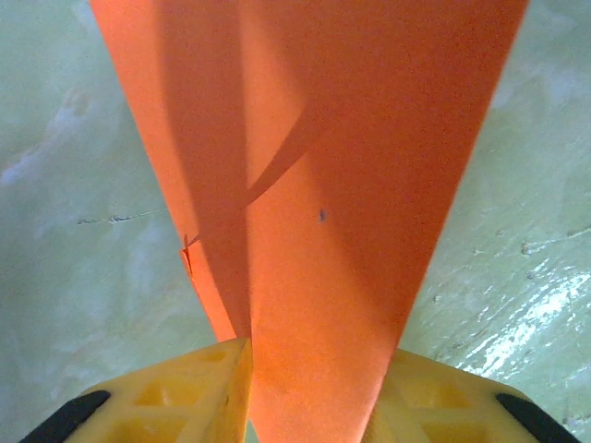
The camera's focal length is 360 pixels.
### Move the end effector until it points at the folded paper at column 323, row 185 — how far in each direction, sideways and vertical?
Right by 0.006 metres, then up by 0.034 metres

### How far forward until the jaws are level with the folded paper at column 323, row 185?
0.020 metres

